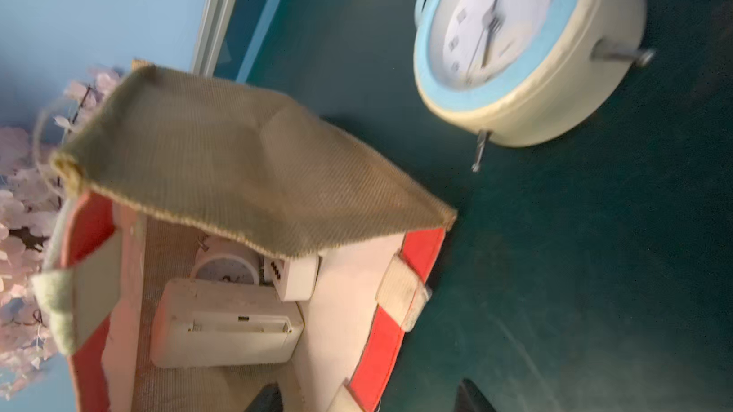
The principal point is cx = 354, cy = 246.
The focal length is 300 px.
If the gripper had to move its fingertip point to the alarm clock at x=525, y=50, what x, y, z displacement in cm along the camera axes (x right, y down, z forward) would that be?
(6.6, -12.0, 2.4)
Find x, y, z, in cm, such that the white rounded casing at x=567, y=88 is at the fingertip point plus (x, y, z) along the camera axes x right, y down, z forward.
(8.4, -10.7, 2.7)
